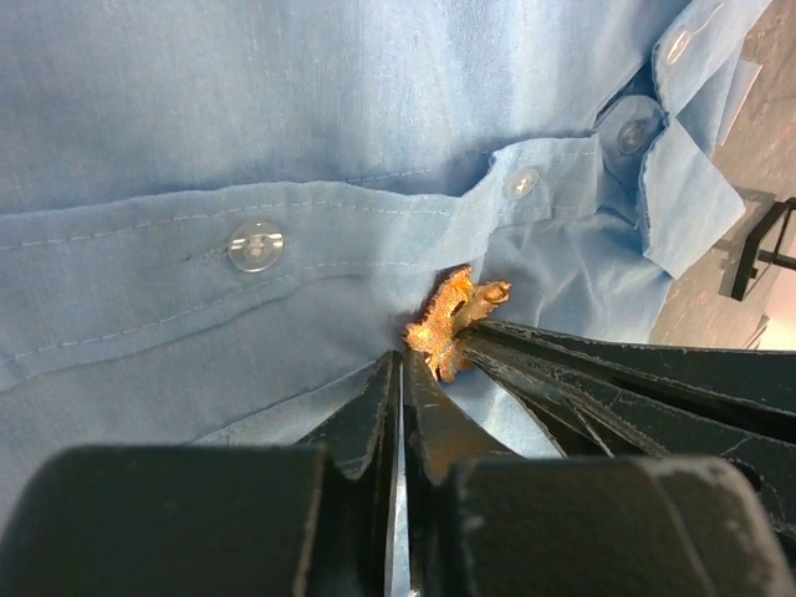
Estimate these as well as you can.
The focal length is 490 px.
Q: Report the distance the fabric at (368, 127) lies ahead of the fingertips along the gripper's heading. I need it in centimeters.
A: Looks like 1.6cm.
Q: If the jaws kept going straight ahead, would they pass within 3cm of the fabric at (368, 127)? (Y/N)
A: N
